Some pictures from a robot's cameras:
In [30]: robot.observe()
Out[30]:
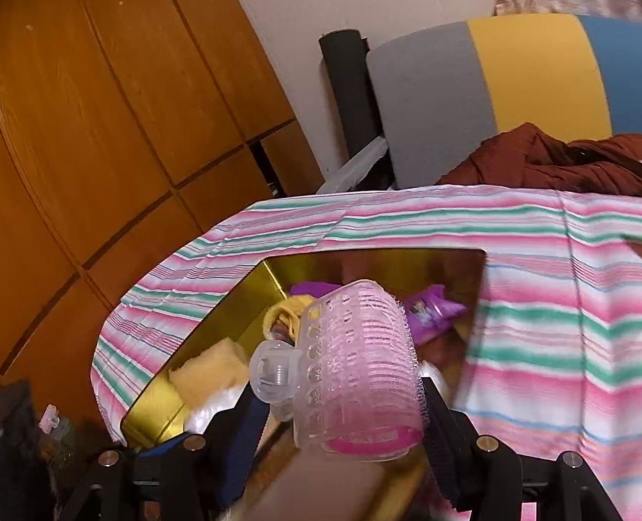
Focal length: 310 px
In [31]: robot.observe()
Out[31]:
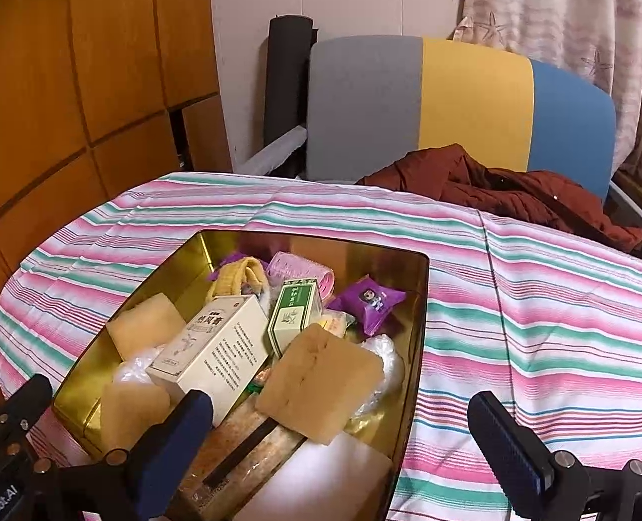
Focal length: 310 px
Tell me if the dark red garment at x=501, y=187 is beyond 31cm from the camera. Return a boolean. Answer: True
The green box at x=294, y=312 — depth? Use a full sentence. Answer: The green box at x=294, y=312 lies at roughly 22.9cm from the camera.
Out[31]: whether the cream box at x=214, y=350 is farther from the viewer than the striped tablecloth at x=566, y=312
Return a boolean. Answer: False
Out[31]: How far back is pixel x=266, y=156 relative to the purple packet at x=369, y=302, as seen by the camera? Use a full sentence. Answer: Along the optical axis, pixel x=266, y=156 lies beyond the purple packet at x=369, y=302 by 53.1cm.
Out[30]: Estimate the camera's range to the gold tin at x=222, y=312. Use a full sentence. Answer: Judging by eye, the gold tin at x=222, y=312 is 34.2cm from the camera.
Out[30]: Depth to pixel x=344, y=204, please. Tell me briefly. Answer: The depth at pixel x=344, y=204 is 56.4cm.
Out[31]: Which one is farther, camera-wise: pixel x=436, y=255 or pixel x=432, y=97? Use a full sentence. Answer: Comparing how far pixel x=436, y=255 and pixel x=432, y=97 are from the camera, the farther is pixel x=432, y=97.
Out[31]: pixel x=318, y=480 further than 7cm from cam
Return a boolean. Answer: True
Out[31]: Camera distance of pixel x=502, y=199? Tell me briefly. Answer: Judging by eye, pixel x=502, y=199 is 51.6cm from the camera.
